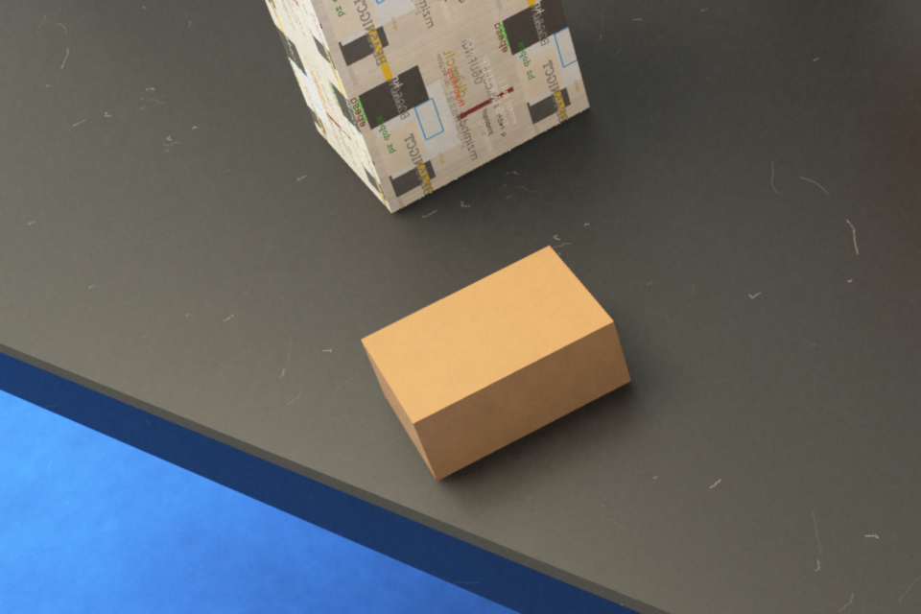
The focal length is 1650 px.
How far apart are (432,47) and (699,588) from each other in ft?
0.685

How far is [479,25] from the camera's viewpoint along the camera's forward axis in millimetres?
537

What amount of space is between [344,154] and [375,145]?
4.4 cm

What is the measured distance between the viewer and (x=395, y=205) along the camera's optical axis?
55.8 centimetres

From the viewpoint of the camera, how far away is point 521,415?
0.461m

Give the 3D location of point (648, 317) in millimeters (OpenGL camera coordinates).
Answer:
(55, -3, -488)

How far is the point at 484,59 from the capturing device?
0.545 meters

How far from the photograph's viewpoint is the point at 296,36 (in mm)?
555

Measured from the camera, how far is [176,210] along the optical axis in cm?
59.8

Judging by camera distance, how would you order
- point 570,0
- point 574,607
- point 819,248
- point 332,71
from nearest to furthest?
point 574,607
point 819,248
point 332,71
point 570,0

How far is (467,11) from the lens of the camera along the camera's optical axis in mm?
533

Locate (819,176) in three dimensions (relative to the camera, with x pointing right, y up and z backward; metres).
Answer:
(0.112, 0.041, -0.514)

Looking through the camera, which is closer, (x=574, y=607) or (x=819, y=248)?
(x=574, y=607)

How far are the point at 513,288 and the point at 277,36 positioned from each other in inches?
9.38

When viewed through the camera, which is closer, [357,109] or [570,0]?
[357,109]

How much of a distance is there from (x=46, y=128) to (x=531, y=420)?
296mm

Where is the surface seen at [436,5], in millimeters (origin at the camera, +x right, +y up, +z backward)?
(-8, 96, -526)

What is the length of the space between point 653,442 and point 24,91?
364mm

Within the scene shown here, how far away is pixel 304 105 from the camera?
62.7 centimetres

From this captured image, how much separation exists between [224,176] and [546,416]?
196 millimetres

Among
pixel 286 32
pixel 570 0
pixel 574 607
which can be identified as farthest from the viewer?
pixel 570 0

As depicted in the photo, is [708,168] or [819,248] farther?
[708,168]

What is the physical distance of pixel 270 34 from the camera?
675 mm
